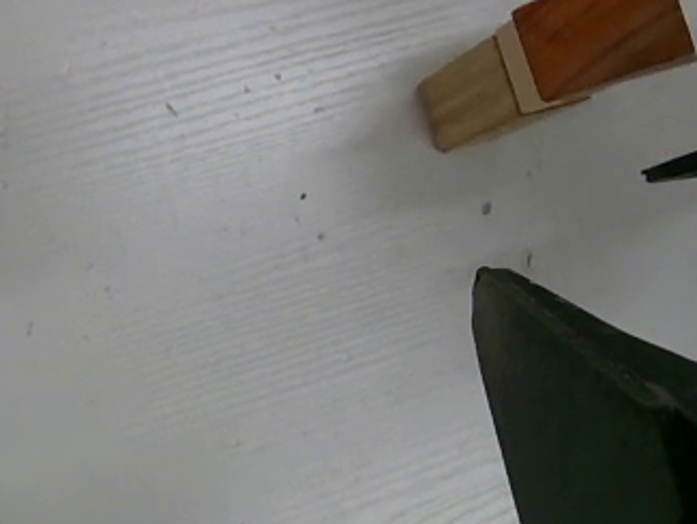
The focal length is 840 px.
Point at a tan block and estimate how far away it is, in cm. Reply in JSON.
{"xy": [468, 93], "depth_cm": 30.0}
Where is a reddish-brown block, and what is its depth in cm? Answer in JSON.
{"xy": [603, 28], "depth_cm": 23.9}
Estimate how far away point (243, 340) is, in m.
0.30
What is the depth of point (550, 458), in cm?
11.3
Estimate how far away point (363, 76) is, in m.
0.33
